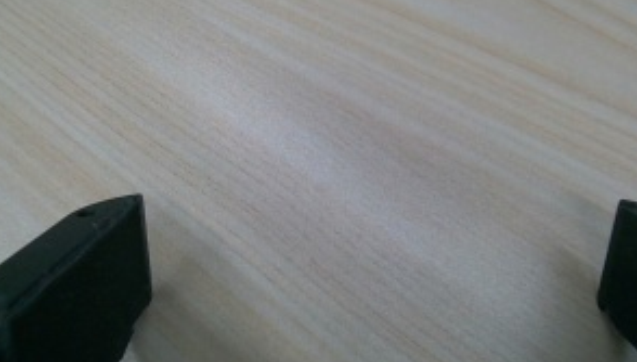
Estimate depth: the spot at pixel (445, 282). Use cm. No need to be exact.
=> It's roughly 10 cm from the lens.
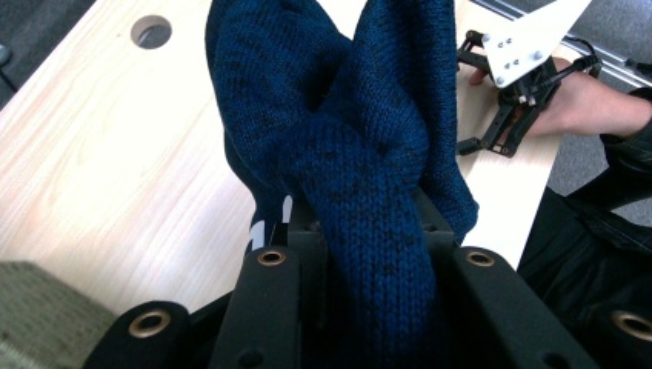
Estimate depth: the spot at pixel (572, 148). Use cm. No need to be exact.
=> It's roughly 118 cm from the lens.
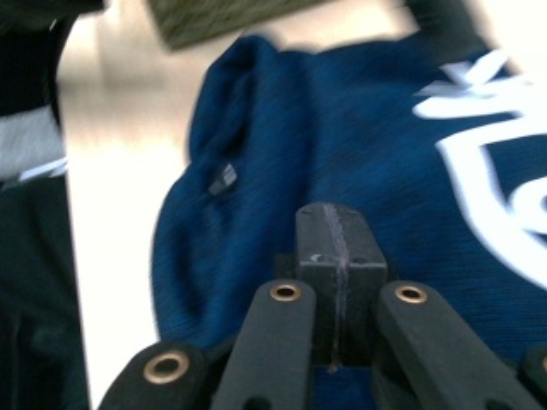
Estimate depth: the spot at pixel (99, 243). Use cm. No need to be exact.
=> It's roughly 20 cm from the lens.
